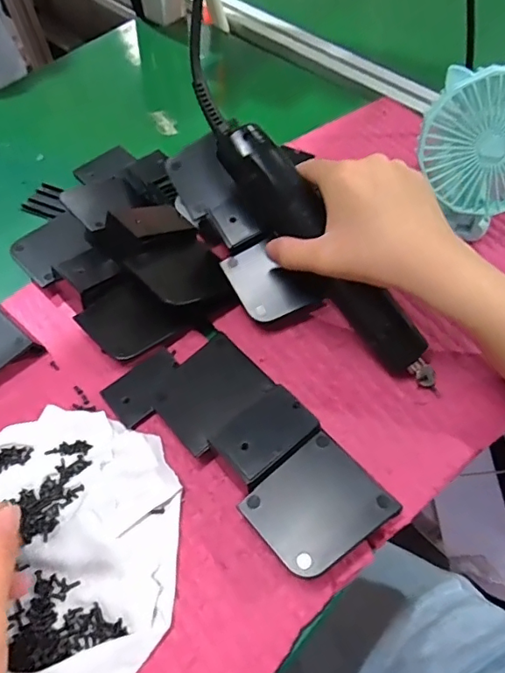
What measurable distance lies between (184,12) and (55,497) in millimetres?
603

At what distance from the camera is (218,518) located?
323mm

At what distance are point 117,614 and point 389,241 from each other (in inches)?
10.36

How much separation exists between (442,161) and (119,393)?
0.954ft

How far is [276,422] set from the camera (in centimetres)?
32.4

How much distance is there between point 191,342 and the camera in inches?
15.47

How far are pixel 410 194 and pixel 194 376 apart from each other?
18.6cm

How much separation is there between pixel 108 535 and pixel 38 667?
71mm

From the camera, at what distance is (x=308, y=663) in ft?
1.622

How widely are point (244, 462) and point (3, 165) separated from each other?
1.325 ft

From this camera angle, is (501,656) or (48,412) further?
(501,656)

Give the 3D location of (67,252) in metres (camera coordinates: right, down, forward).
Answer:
(-0.150, -0.068, 0.426)

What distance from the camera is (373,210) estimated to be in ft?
1.025

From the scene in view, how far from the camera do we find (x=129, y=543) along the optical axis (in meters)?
0.313

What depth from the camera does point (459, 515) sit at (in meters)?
0.931

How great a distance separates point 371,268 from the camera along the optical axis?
31.3 cm

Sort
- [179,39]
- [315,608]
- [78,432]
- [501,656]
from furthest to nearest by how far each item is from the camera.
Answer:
[179,39] → [501,656] → [78,432] → [315,608]

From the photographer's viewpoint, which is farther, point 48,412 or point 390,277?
point 48,412

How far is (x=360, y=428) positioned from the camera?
1.144 feet

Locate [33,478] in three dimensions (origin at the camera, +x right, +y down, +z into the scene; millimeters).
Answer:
(-141, 91, 340)

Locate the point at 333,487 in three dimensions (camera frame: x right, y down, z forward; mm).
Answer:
(47, 88, 306)

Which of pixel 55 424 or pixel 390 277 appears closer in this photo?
pixel 390 277

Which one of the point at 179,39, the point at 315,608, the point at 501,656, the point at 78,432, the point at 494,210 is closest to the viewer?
the point at 315,608
